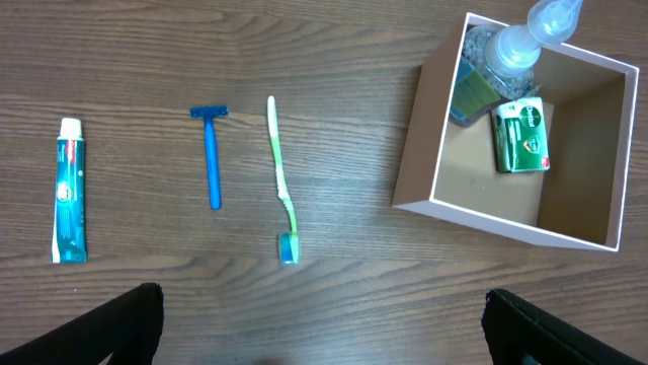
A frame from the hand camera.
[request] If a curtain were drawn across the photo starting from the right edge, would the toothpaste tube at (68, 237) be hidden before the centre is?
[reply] no
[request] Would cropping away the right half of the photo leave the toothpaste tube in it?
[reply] yes
